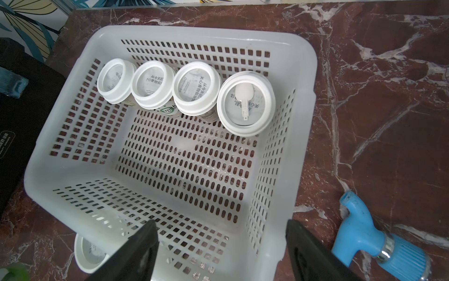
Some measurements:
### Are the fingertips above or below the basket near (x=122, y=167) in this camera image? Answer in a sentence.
The fingertips appear below the basket near (x=122, y=167) in the camera image.

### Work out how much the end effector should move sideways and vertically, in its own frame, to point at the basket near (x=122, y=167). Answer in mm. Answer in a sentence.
Move the gripper 194 millimeters to the left and 97 millimeters down.

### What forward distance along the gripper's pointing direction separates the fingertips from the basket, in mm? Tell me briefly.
188 millimeters in the pointing direction.

